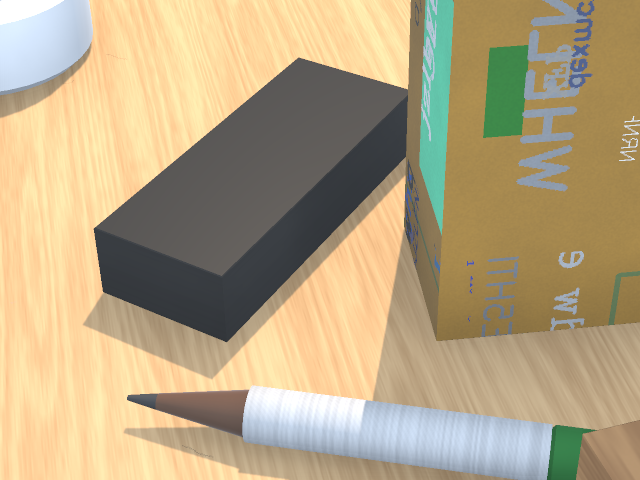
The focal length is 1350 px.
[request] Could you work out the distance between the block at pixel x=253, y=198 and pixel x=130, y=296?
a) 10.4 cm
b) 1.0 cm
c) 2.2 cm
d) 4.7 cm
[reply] d) 4.7 cm
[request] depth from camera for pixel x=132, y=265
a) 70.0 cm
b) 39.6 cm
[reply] b) 39.6 cm
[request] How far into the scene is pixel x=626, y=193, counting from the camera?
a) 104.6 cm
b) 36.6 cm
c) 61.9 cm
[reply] b) 36.6 cm
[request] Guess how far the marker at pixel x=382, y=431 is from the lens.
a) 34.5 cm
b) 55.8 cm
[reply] a) 34.5 cm
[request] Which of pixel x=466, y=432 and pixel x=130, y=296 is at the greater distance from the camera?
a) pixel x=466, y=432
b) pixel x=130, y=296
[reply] b) pixel x=130, y=296
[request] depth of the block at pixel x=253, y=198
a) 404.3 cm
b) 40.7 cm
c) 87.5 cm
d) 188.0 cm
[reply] b) 40.7 cm
